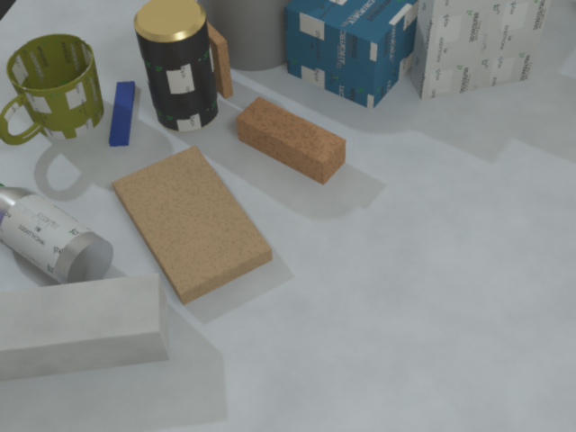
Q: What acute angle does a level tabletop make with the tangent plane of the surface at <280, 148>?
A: 90°
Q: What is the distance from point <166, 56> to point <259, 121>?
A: 10.7 cm
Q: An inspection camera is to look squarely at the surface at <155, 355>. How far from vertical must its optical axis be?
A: 90°
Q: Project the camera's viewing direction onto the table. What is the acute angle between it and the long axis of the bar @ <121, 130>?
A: 0°
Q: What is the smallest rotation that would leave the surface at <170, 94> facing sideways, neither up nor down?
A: 0°
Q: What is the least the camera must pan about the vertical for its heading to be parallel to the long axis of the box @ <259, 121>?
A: 50°
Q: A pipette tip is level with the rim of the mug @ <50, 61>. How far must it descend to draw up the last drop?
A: 6.9 cm
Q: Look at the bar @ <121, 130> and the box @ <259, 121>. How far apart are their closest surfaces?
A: 11.0 cm
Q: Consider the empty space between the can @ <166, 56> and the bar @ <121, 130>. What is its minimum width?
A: 2.5 cm
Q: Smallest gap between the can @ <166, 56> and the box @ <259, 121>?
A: 3.6 cm
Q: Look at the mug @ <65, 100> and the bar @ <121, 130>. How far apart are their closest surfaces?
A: 1.1 cm
